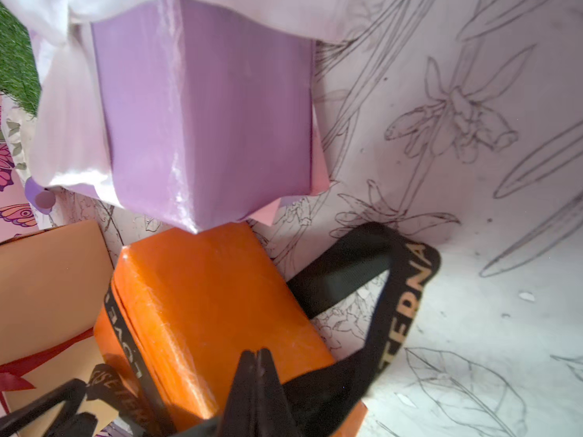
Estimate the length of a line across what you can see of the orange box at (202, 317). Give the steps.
True span ≈ 8.6 cm
Edges: (137, 349), (283, 279)
Span in pixels = √((283 - 137)² + (349 - 279)²) = 162 px
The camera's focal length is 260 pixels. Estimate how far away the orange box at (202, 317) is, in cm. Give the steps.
Depth = focal length · true span / span in pixels = 260 · 8.6 / 162 = 13.8 cm
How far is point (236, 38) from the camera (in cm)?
8.4
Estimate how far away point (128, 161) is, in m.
0.101
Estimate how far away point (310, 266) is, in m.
0.154
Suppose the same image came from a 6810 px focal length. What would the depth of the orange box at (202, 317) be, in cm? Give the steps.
Depth = focal length · true span / span in pixels = 6810 · 8.6 / 162 = 361.5 cm
